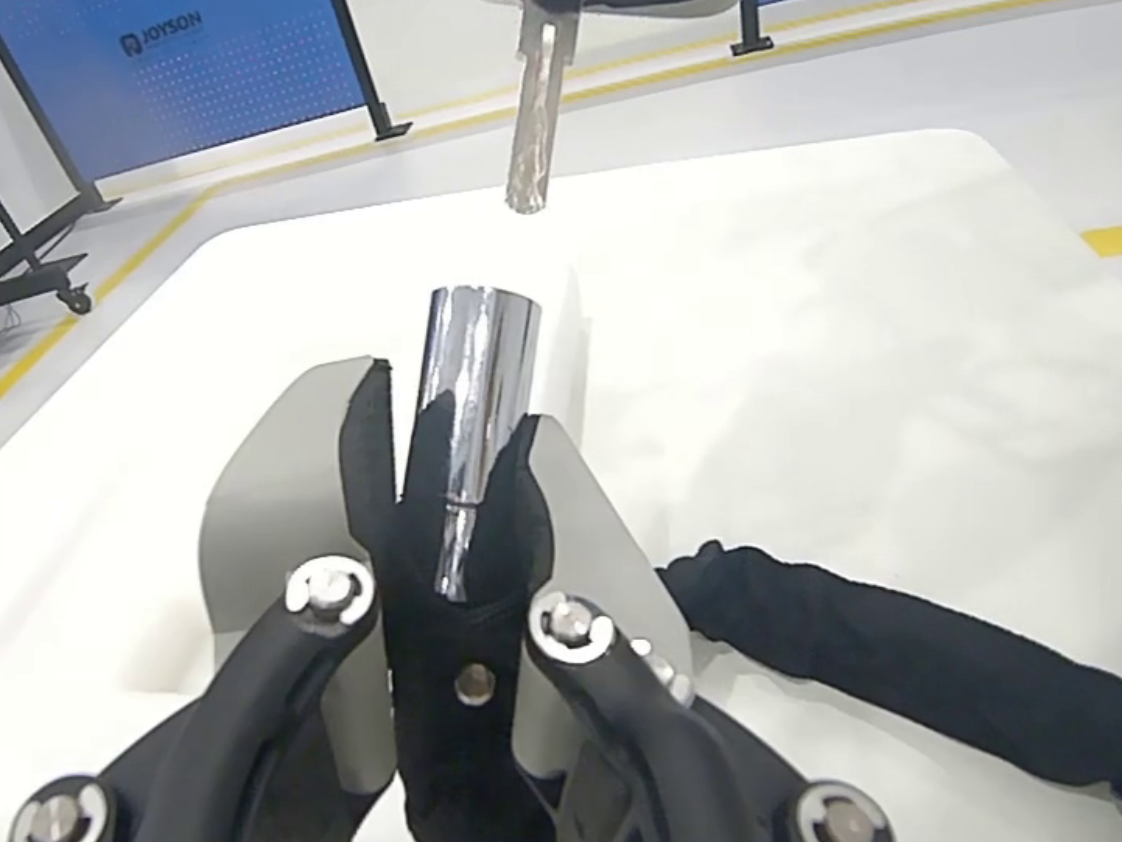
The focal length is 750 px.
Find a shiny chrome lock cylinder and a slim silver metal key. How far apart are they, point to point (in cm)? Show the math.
Shiny chrome lock cylinder: pixel (475, 416), depth ≈ 11.4 cm
Slim silver metal key: pixel (534, 115), depth ≈ 13.7 cm
Offset in the image plane ≈ 5.7 cm
Depth offset = 13.7 − 11.4 = 2.3 cm
Straight-line distance = √(offset in the image plane² + depth offset²) = √(5.7² + 2.3²) = 6.1 cm
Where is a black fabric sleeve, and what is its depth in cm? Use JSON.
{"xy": [1062, 722], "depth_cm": 17.6}
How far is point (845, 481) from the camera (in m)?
0.282
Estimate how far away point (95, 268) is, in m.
2.889
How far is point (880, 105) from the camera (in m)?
1.973
